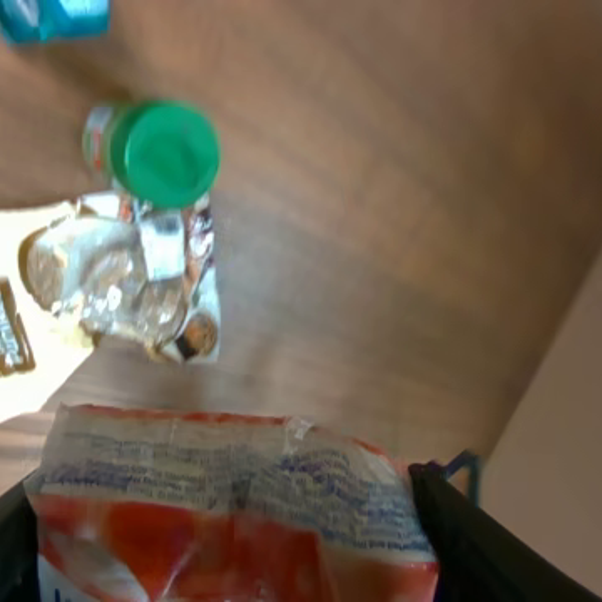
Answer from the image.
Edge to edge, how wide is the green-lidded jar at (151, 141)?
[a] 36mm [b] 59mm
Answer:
b
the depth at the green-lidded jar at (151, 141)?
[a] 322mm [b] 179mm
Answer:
a
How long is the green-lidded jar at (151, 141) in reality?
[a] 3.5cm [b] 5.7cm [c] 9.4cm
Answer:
c
